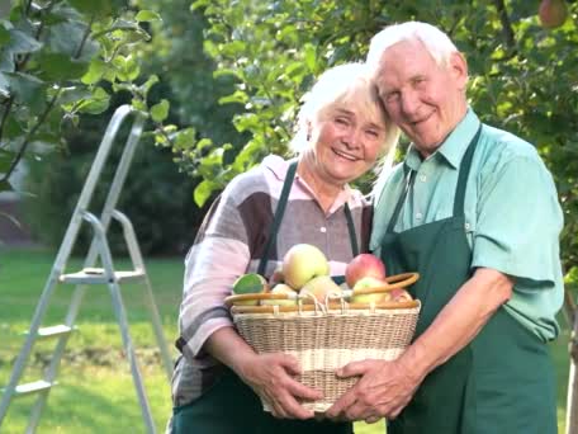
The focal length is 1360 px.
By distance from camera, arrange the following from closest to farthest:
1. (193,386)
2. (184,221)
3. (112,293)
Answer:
(193,386)
(112,293)
(184,221)

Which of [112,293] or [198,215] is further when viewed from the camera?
[198,215]

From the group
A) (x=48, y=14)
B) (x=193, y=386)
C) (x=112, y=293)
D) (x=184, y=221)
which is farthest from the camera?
(x=184, y=221)

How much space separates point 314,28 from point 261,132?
451 millimetres

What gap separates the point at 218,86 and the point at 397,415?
15250 millimetres

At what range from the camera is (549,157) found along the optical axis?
426 cm

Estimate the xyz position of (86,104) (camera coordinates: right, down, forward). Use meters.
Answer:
(-0.33, -0.18, 2.22)

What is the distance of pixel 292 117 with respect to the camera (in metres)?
4.65

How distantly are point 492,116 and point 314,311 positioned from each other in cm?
194

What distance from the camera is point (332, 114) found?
2.96 m

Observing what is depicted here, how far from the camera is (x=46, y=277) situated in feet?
55.5

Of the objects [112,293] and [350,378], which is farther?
[112,293]

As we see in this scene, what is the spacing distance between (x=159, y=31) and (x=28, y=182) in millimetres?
2820

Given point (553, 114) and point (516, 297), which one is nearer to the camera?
point (516, 297)

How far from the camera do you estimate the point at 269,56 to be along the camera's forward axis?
520 centimetres

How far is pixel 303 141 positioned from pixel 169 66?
15.6 meters

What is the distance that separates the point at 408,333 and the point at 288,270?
264 mm

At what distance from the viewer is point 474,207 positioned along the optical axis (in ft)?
9.07

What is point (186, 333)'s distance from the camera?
293 cm

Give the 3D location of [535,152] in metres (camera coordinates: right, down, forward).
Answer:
(0.51, -0.13, 2.81)

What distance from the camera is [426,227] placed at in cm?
279

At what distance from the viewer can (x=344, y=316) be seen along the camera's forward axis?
2.53 metres

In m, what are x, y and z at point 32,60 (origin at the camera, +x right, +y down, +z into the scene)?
(-0.33, -0.20, 1.72)
